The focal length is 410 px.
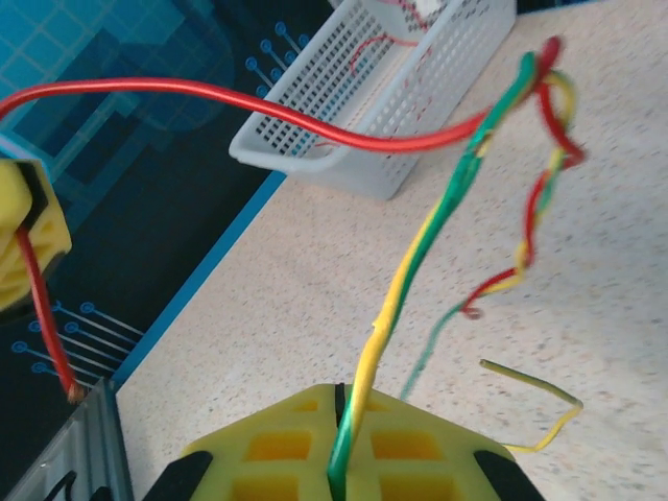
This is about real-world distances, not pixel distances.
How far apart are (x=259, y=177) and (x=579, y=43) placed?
479mm

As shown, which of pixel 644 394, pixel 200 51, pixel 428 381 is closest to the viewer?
pixel 644 394

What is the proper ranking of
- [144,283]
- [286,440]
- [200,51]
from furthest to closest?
[144,283] > [200,51] > [286,440]

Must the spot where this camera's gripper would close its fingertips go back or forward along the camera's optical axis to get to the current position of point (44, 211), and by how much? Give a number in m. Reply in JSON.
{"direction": "forward", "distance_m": 0.025}

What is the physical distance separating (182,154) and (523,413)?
56.3 centimetres

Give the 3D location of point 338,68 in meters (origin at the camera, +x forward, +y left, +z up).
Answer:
(0.590, -0.005, 0.270)

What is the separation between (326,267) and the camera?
1.465 ft

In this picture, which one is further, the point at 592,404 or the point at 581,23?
the point at 581,23

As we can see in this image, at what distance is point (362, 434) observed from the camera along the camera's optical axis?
68mm

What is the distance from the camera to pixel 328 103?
0.594m

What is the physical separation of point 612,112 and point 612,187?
7.9 centimetres

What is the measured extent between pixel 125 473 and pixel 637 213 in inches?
21.60

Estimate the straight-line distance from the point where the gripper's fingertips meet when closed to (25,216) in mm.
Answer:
104

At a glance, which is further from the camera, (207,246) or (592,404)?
(207,246)

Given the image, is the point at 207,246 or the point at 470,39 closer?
the point at 470,39

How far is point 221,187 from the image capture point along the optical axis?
663 mm

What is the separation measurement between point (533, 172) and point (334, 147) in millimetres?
300

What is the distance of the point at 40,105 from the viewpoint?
0.512 metres

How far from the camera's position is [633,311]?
0.241 m

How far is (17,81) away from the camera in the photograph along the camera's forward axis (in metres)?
0.492

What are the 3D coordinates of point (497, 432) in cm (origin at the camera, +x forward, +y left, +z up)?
(25.1, -10.0, -11.0)

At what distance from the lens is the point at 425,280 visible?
0.352 metres

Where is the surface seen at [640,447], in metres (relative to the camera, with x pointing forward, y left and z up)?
(0.207, -0.156, -0.098)

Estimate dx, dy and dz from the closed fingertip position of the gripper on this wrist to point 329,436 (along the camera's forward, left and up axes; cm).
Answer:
(-2.5, 0.2, 0.4)

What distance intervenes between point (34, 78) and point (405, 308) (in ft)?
1.729

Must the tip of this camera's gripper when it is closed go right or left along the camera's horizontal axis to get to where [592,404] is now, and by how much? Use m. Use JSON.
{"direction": "right", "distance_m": 0.144}

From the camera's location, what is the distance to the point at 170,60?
1.871 feet
